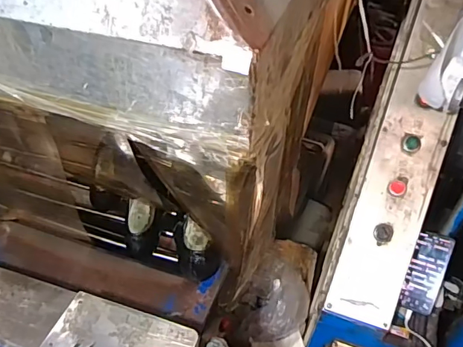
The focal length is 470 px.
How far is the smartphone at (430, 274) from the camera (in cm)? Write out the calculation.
Edges: (437, 234), (413, 312)
True size parallel to the image plane ≈ 16.2 cm
Size in the image = √((437 - 413)² + (312 - 234)²) = 82 px
Depth = focal length × true size / size in the image = 470 × 16.2 / 82 = 92.9 cm
